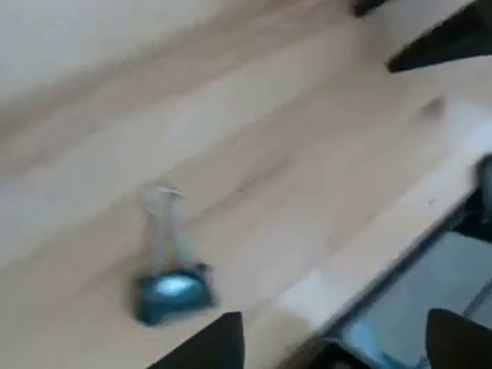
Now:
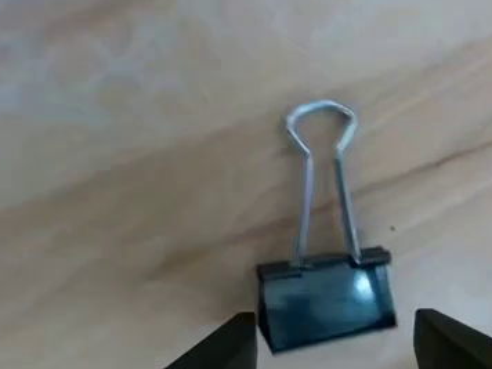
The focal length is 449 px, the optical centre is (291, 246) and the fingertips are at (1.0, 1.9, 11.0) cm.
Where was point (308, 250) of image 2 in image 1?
[165, 265]
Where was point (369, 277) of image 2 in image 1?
[197, 279]
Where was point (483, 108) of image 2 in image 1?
[247, 165]
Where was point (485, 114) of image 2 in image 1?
[250, 167]
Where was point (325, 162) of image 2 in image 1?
[165, 218]
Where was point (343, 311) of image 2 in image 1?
[186, 298]
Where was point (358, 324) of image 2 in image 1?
[197, 303]
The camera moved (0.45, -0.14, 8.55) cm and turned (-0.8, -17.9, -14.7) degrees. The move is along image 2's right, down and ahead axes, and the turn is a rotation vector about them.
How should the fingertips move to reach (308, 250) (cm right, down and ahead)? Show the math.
In image 1: (165, 265)
Lens distortion: small
With the camera's turn undone = (165, 265) rotated by (0.8, 17.9, 14.7) degrees = (307, 244)
Disparity in y = 244 − 250 = -6 px, too small to triangulate
Depth by eye ≈ 10.9 cm
Right of the camera = (x − centre x) × depth ÷ focal length = (308 − 291) × 10.9 ÷ 449 = 0.4 cm
Down from the camera = (y − centre y) × depth ÷ focal length = (250 − 246) × 10.9 ÷ 449 = 0.1 cm
Offset = (right, down, depth) − fingertips = (0.4, 0.1, 10.9) − (1.0, 1.9, 11.0) = (-0.6, -1.8, -0.1) cm
Between the fingers? maybe
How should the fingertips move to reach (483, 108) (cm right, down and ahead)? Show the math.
In image 1: (247, 165)
Lens distortion: small
With the camera's turn undone = (247, 165) rotated by (0.8, 17.9, 14.7) degrees = (411, 166)
Disparity in x = 411 − 483 = -72 px
Pixels from centre = 411 − 291 = 120 px
Depth = (focal length × move right − pixels from centre × move ahead) ÷ disparity = (449 × 0.45 − 120 × 8.55) ÷ (-72) = (202.05 − 1026) ÷ (-72) = -823.95 ÷ (-72) = 11.4 cm
Right of the camera = (x − centre x) × depth ÷ focal length = (483 − 291) × 11.4 ÷ 449 = 4.9 cm
Down from the camera = (y − centre y) × depth ÷ focal length = (108 − 246) × 11.4 ÷ 449 = -3.5 cm
Offset = (right, down, depth) − fingertips = (4.9, -3.5, 11.4) − (1.0, 1.9, 11.0) = (3.9, -5.4, 0.4) cm
Between the fingers? no
